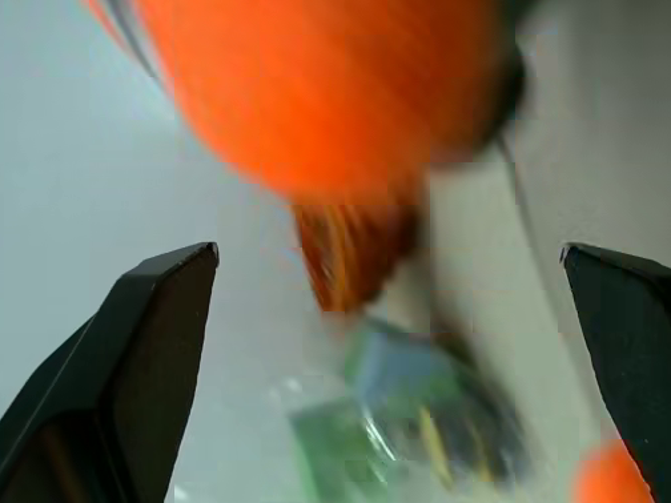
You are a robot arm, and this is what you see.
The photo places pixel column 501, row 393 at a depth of 11.3 inches.
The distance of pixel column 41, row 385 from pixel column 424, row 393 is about 10.2 inches.
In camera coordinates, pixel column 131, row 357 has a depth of 2.6 inches.
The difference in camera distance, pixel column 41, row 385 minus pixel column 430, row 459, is -8.3 inches.
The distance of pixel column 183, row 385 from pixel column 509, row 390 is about 9.0 inches.
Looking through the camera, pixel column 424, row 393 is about 11.8 inches away.
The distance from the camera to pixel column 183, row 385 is 3.3 inches.
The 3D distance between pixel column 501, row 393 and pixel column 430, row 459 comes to 2.1 inches.
